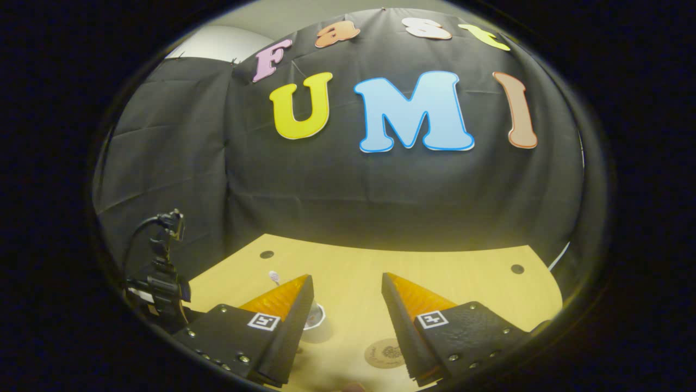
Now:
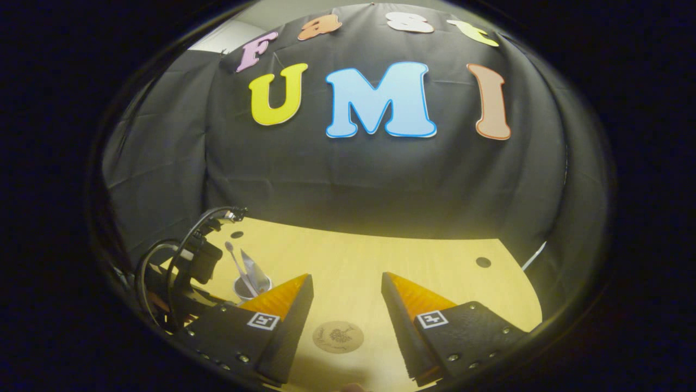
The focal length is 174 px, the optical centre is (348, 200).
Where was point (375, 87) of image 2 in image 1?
[408, 98]
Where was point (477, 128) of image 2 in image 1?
[509, 139]
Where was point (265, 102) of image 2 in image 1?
[289, 114]
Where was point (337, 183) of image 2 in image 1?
[375, 199]
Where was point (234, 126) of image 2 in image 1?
[256, 139]
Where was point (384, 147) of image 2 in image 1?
[422, 161]
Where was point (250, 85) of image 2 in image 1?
[271, 95]
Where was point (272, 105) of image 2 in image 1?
[297, 118]
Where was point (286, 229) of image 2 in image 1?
[321, 248]
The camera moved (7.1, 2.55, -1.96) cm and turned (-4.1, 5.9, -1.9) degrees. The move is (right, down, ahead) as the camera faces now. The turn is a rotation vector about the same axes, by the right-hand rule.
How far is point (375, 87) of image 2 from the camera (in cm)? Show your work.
Same point in image 1: (408, 98)
Lens distortion: too large to triangulate
Depth ≈ 45.9 cm
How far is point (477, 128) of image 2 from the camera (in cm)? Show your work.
Same point in image 1: (509, 139)
Lens distortion: too large to triangulate
Depth ≈ 37.2 cm
